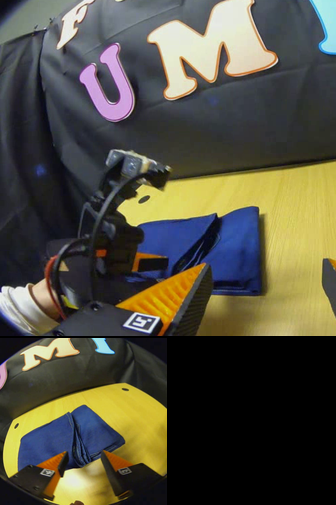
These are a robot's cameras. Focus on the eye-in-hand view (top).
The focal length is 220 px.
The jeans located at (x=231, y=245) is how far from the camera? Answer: 37.3cm.
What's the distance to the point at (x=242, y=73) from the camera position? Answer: 50.1cm.
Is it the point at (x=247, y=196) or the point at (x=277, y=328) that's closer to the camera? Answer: The point at (x=277, y=328).
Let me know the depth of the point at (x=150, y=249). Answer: 48.1cm.
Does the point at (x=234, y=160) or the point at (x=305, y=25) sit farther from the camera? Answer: The point at (x=234, y=160).
